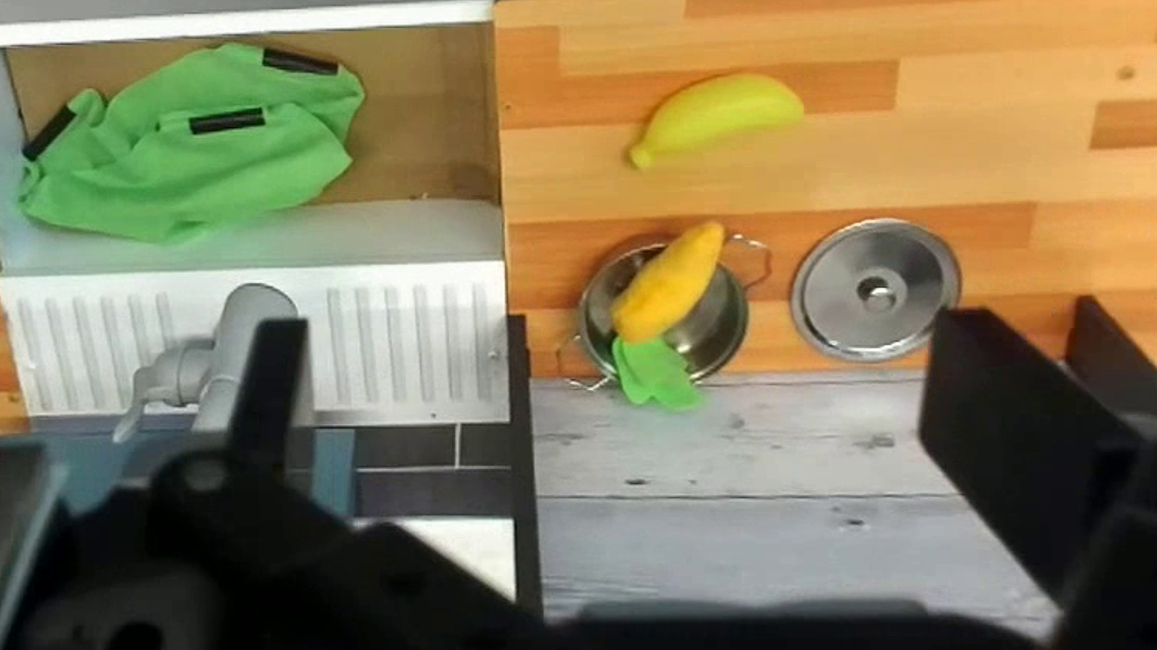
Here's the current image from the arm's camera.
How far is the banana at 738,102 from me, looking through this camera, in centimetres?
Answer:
Roughly 61 cm
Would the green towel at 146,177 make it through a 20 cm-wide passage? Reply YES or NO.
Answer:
YES
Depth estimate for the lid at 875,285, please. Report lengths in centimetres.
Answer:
Roughly 66 cm
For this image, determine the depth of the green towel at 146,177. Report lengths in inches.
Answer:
Roughly 30 in
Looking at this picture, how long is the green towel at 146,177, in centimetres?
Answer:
Roughly 25 cm
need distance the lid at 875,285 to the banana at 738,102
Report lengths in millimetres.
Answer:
Roughly 147 mm
